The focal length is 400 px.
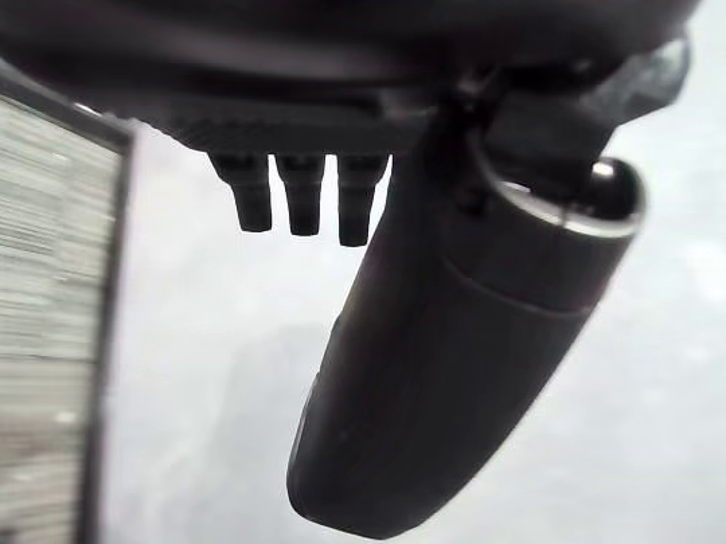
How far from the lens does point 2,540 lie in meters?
0.494

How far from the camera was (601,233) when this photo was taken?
0.050 m

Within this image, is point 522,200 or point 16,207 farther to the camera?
point 16,207

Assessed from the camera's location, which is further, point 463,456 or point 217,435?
point 217,435

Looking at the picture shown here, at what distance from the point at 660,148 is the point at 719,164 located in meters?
0.030

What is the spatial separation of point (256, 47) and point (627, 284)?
0.258 m

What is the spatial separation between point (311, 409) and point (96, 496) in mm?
621

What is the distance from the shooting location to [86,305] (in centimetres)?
64.7

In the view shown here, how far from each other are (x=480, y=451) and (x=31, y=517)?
724 mm

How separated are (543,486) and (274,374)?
241mm

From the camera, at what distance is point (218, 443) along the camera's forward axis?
1.342ft

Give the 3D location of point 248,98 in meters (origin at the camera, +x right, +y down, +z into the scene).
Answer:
(-0.014, -0.021, 0.047)

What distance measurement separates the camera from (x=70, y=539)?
0.548 meters

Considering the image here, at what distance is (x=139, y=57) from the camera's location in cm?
4.2

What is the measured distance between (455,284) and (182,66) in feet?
0.144

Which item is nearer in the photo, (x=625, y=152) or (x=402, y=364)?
(x=402, y=364)

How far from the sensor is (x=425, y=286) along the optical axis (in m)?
0.062

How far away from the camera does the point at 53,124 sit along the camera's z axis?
2.150 feet

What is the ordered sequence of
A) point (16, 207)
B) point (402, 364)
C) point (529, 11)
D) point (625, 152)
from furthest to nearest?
point (16, 207) > point (625, 152) > point (402, 364) > point (529, 11)

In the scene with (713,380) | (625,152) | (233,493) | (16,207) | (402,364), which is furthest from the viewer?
(16,207)

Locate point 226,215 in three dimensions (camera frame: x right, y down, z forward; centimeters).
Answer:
(-17.1, -7.1, 49.7)

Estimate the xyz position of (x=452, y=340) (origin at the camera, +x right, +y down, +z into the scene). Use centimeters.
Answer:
(1.4, 1.0, 6.2)

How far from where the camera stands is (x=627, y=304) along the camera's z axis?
0.779 ft
